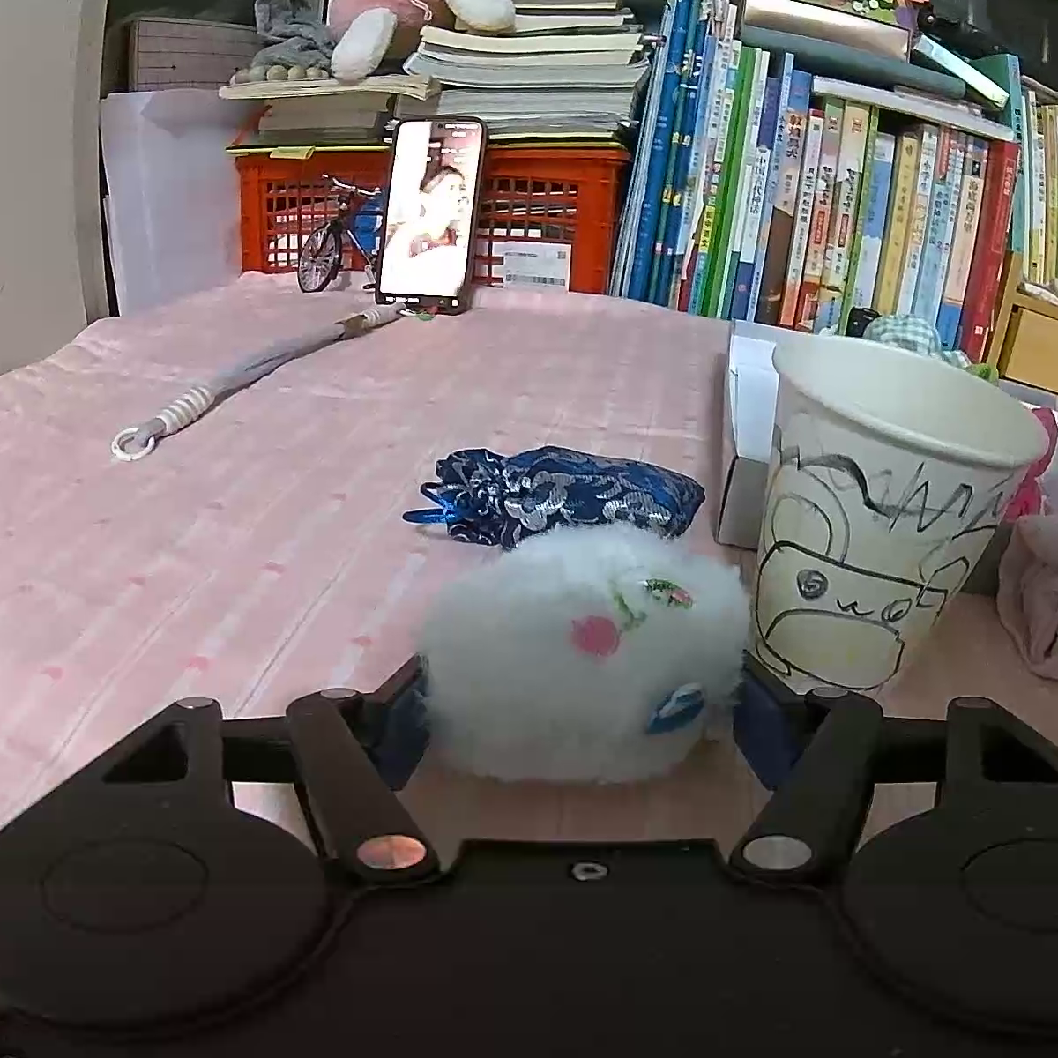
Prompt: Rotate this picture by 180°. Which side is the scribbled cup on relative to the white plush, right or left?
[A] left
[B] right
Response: A

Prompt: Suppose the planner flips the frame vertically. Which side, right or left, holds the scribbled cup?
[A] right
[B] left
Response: A

